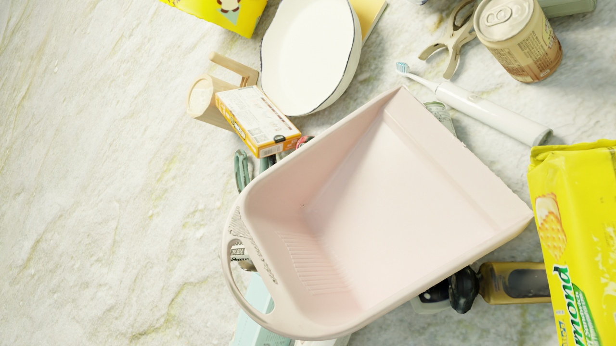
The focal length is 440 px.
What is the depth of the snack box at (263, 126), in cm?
69.1
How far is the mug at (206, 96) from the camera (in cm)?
78.3
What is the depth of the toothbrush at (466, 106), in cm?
53.5
